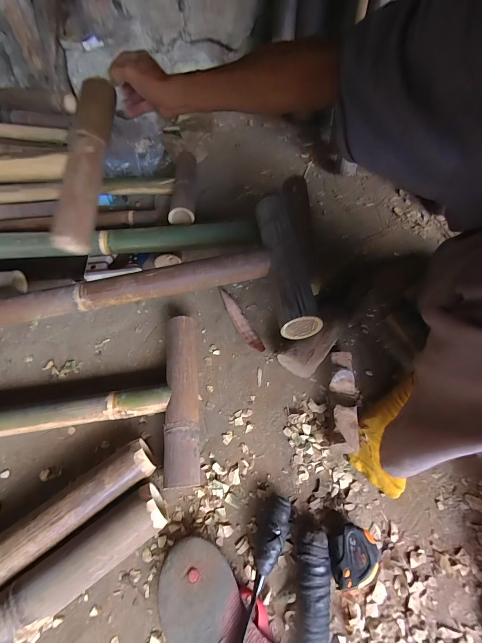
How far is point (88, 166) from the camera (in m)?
0.431
